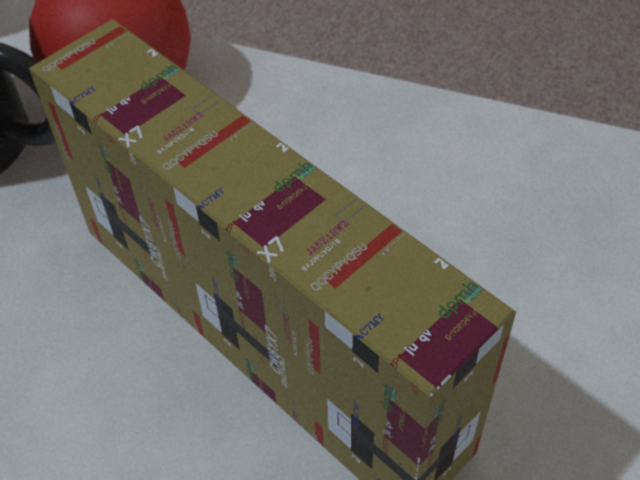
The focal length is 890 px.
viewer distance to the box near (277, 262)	25 centimeters
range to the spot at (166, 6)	38 centimeters
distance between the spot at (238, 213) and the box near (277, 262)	2 centimeters
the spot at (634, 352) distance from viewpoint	33 centimeters
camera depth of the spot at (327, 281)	24 centimeters
